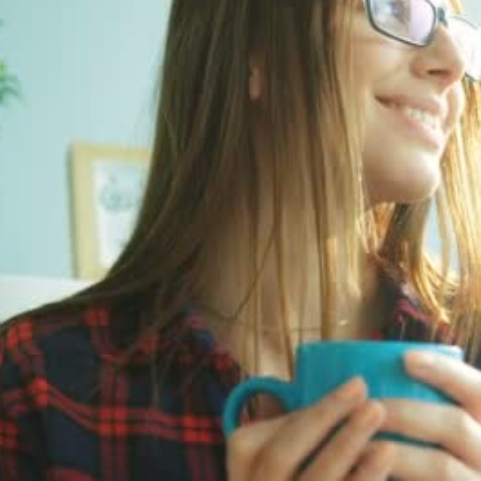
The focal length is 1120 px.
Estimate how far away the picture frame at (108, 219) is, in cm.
152.3
